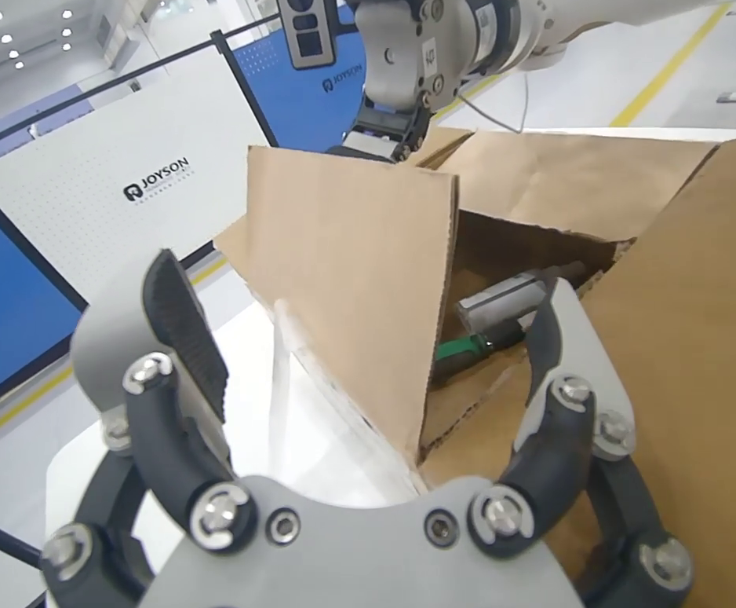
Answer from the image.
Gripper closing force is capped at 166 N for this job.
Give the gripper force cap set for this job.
166 N
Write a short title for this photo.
Gripper Reaching Toward a Cardboard Box
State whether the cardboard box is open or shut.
The box is open, with its flaps spread apart.
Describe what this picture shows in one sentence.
A two-fingered gripper is held over a cardboard box with a few items inside, while another robot arm is near the box's far side and Joyson-branded panels stand behind.
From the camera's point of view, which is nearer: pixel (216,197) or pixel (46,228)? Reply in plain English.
The closer one is pixel (46,228).
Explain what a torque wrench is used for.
A torque wrench is used to tighten a bolt or nut to a specific torque.
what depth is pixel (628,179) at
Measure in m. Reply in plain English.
Somewhere near 0.26 meters.
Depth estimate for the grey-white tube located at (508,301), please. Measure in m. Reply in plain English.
Close to 0.38 meters.
